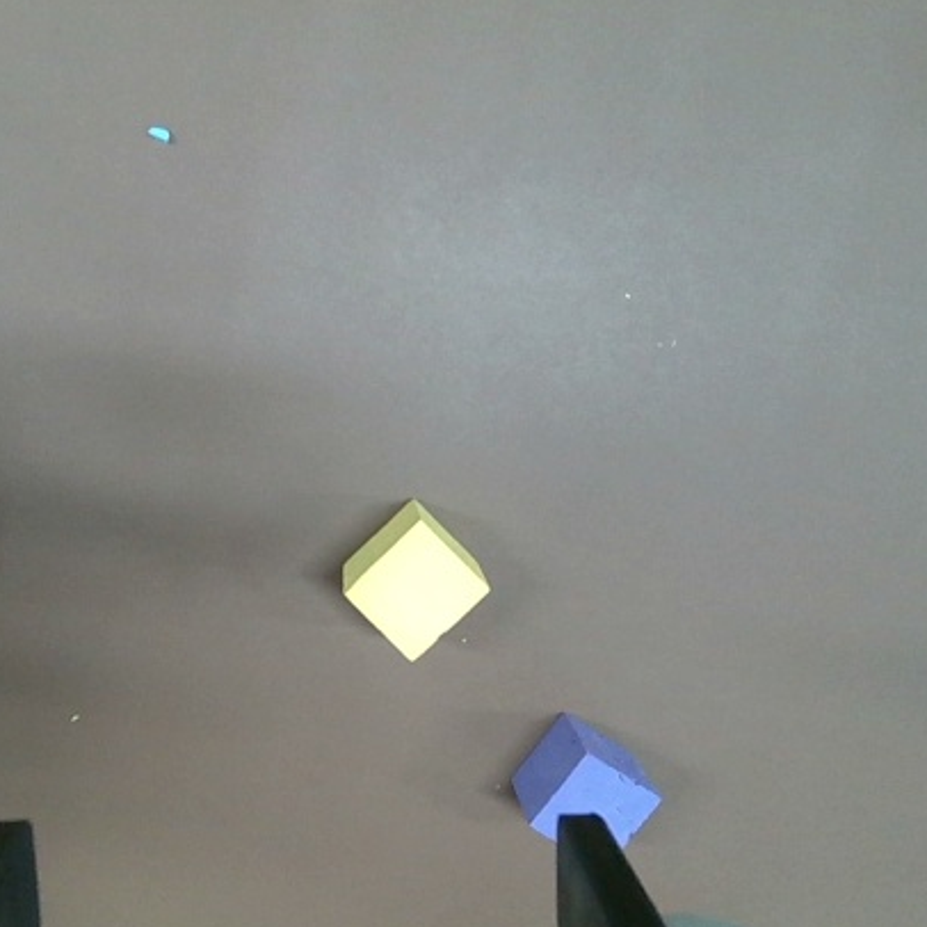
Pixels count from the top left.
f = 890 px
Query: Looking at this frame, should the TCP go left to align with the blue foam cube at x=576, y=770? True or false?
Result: False.
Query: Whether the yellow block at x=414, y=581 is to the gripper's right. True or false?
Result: True.
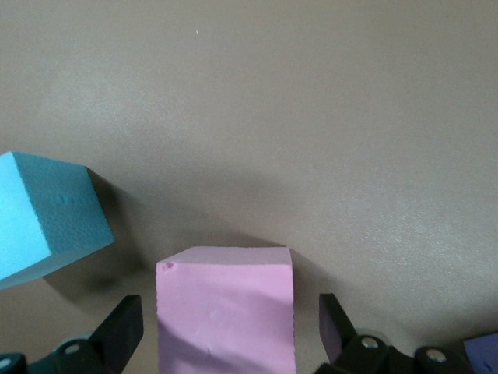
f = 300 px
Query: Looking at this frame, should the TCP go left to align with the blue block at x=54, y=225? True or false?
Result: True.
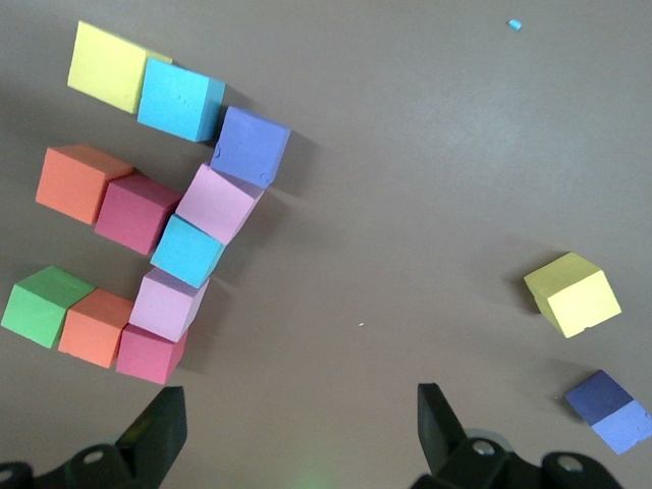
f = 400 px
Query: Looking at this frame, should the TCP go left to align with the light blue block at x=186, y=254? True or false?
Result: True.
